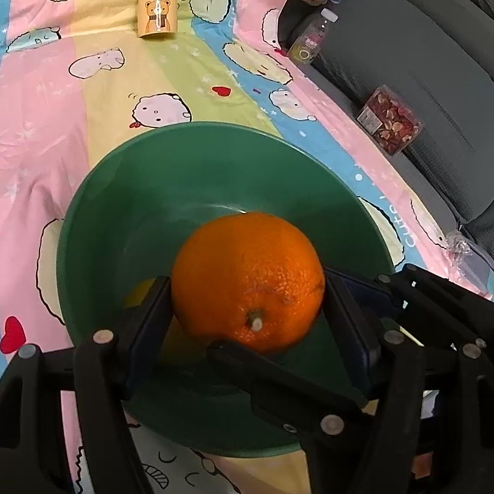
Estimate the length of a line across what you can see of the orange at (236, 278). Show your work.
True span ≈ 6.0 cm
Endpoints: (172, 270), (323, 290)
Span in pixels = √((323 - 172)² + (290 - 270)²) = 152 px
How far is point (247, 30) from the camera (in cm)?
54.8
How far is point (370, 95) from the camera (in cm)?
56.4
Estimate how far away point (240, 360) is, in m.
0.077
